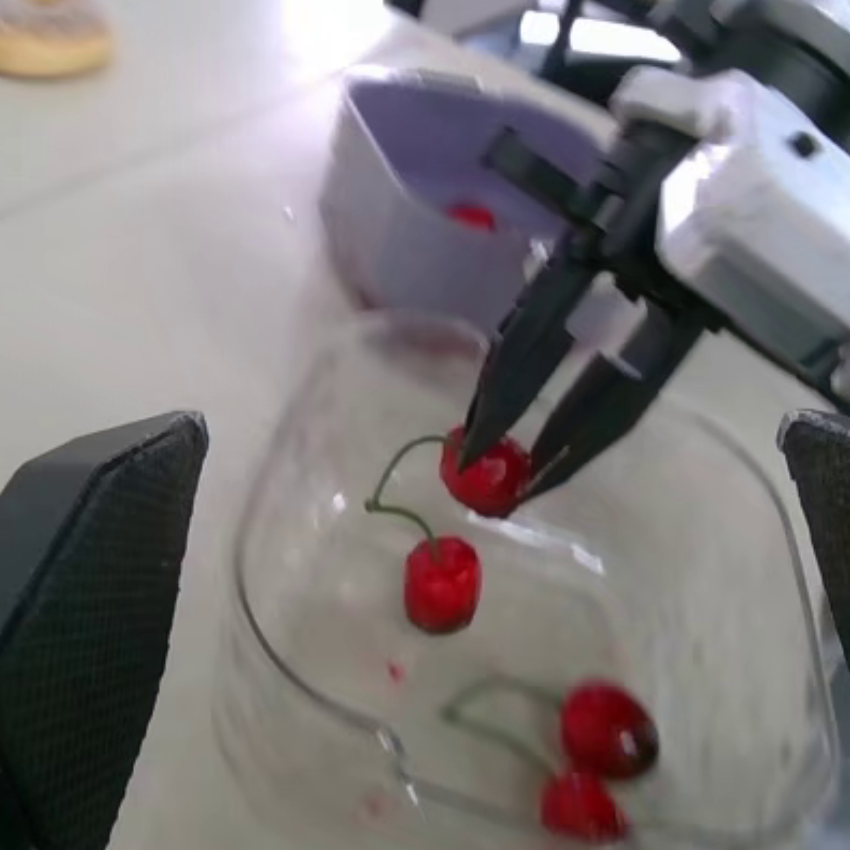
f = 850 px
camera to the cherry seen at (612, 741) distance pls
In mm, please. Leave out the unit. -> 240
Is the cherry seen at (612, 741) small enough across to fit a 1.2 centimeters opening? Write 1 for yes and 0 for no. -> 0
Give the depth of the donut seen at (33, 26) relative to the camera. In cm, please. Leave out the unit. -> 46.2
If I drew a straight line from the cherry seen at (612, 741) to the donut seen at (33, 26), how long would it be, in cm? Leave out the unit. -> 45.6
